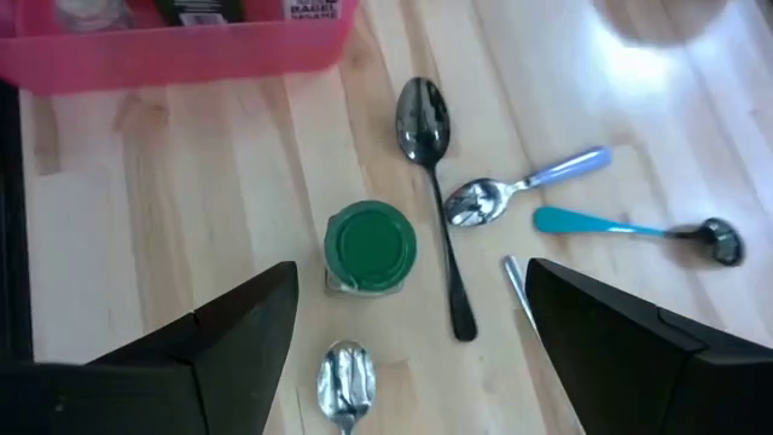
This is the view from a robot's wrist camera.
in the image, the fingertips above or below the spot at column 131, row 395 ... above
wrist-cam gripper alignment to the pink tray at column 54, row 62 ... left: 221 millimeters, up: 60 millimeters
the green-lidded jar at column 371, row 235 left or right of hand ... left
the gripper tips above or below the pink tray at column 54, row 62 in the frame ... below
